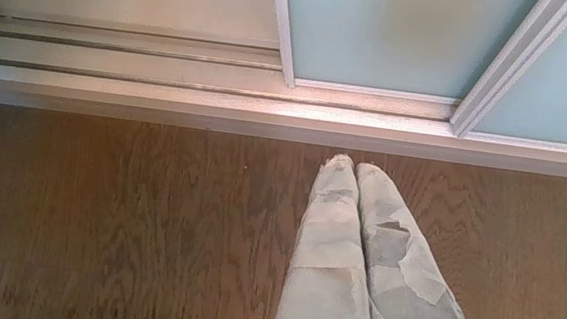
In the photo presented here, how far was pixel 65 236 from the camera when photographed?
0.66 meters

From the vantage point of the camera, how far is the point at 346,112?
0.62 m

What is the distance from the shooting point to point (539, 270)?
2.047 ft

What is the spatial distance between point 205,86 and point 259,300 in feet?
0.97

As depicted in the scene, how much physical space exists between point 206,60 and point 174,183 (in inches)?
6.92

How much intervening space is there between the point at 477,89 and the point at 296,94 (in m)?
0.23

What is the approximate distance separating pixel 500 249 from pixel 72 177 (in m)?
0.62

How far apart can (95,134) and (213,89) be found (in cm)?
20.0

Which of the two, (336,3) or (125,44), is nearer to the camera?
(336,3)

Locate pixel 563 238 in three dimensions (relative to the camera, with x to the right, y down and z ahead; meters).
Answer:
(0.402, 0.112, 0.636)

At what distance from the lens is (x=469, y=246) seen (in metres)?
0.64

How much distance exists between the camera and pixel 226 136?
691mm

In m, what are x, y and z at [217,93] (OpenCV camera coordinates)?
(-0.086, -0.087, 0.637)

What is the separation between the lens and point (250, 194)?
66.6 cm

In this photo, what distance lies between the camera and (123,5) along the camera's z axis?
667mm

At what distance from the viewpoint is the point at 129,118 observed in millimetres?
698

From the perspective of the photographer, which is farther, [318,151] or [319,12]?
[318,151]

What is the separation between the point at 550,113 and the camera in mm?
499

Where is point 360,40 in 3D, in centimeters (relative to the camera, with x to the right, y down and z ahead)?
(8.3, -12.5, 50.1)

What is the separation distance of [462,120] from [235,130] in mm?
311
